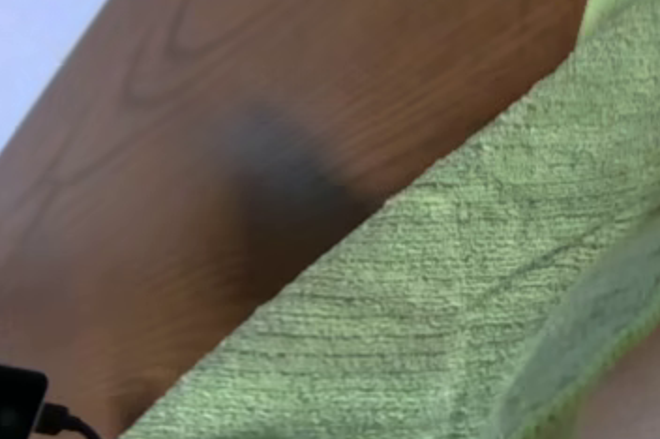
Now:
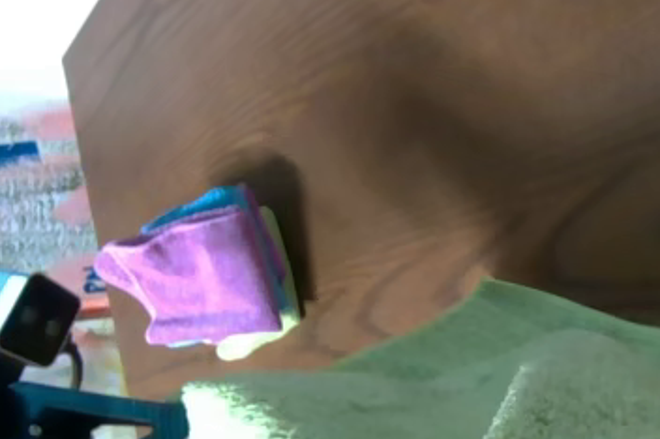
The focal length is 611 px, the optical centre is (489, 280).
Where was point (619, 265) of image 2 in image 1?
out of view
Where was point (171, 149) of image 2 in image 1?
[71, 351]
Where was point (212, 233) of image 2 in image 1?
out of view
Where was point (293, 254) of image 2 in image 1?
out of view
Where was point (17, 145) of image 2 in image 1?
out of view
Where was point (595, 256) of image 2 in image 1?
out of view
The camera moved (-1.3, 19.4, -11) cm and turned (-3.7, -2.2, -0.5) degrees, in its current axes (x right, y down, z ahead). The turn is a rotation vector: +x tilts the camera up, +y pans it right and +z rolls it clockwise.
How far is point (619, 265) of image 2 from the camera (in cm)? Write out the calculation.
Same point in image 1: out of view, so can't triangulate
Estimated depth ≈ 39.4 cm
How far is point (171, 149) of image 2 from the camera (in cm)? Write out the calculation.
Same point in image 1: (71, 351)
Lens distortion: small
With the camera's turn undone = (71, 351) rotated by (3.7, 2.2, 0.5) degrees = (106, 307)
Parallax in y = 307 - 149 = 158 px
Pixels from centre = 307 - 280 = 27 px
Depth = (focal length · move down - pixels from centre · move ahead) / parallax = (611 · 19.4 - 27 · (-11)) / 158 = (11853.4 - (-297)) / 158 = 12150.4 / 158 = 76.9 cm
